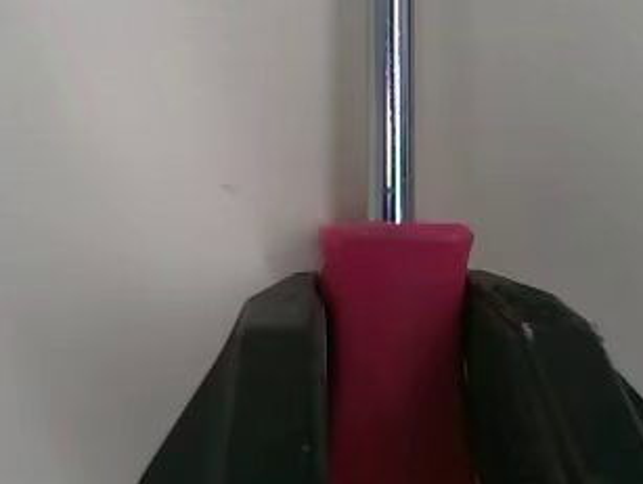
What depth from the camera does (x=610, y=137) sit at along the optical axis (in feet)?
0.349

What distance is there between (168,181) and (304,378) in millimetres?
40

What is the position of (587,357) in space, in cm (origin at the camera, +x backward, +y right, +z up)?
(-7.4, 2.4, -1.0)

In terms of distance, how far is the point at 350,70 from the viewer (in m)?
0.102

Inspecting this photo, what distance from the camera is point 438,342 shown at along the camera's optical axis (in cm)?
9.0

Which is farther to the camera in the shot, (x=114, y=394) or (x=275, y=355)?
(x=114, y=394)

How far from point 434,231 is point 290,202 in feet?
0.067

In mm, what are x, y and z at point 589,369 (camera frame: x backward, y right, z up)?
(-72, 23, -11)

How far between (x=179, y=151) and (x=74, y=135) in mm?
13

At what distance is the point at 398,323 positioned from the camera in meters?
0.090

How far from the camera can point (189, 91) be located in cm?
10.2

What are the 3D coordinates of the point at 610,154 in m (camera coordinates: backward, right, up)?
(-0.106, 0.037, 0.011)

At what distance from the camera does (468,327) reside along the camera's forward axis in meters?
0.090

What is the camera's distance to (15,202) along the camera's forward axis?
0.101m

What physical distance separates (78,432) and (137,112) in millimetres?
40

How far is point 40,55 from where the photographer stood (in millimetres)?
101

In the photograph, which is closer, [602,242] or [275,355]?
[275,355]

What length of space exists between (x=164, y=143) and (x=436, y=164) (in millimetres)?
34

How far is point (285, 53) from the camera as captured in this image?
102 millimetres

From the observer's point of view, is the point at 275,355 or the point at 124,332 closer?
the point at 275,355

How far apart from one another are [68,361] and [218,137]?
33 mm
